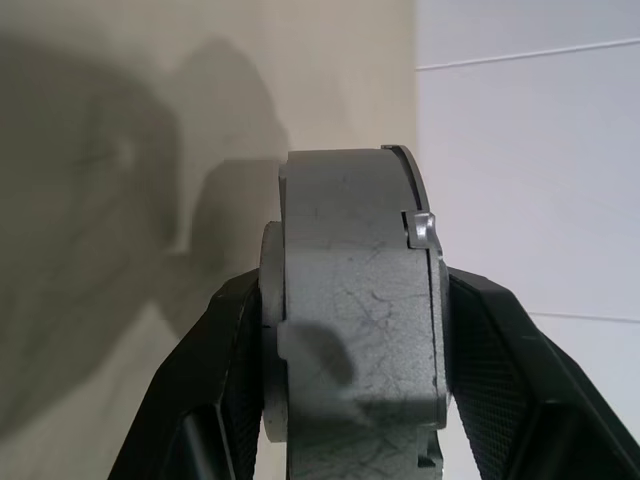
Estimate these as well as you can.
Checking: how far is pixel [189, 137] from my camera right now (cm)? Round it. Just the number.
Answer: 13
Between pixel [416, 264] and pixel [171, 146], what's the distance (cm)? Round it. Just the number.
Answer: 8
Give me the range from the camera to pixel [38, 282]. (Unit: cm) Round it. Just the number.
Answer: 8
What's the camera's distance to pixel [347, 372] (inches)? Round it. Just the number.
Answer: 3
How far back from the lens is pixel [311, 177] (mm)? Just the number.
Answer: 91
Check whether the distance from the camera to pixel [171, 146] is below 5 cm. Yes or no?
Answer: No.
